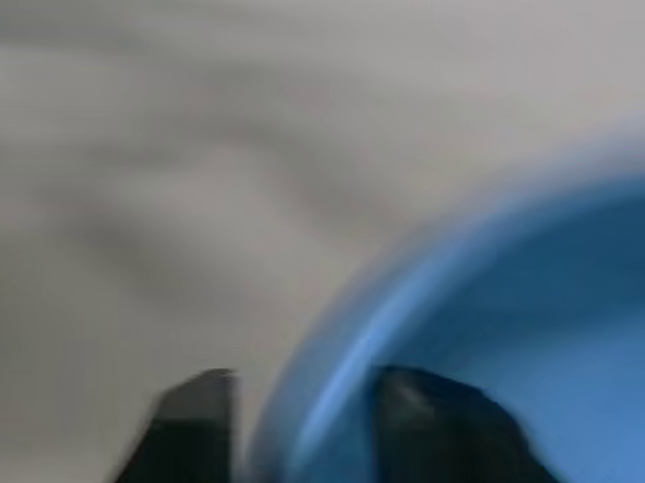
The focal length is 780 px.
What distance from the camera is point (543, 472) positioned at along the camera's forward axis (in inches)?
2.86

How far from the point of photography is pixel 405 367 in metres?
0.09

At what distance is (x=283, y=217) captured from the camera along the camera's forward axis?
27.9 centimetres

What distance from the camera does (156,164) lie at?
0.28m

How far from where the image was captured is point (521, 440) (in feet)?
0.25

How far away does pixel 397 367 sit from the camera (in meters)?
0.09
